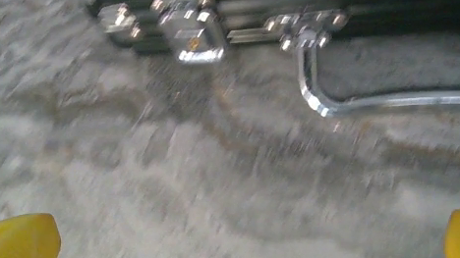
Q: What would it take, sideways and vertically, for the arm to point at the chrome latch at <190, 35>? [centimetres] Reply in plain English.
A: 3 cm left and 2 cm up.
Q: Left/right offset of the chrome handle at <426, 94> with respect to the end effector? [centimetres] Reply in plain English.
A: 7 cm right or so.
Q: How far forward, along the gripper's axis, is the chrome handle at <426, 94> from the tips of the jaws? [centimetres] Reply in plain English.
A: I'd say 7 cm.
Q: Given the gripper's current pointing direction, how far ahead of the fingertips is the chrome latch at <190, 35>? [centimetres] Reply in plain English.
A: 10 cm forward.
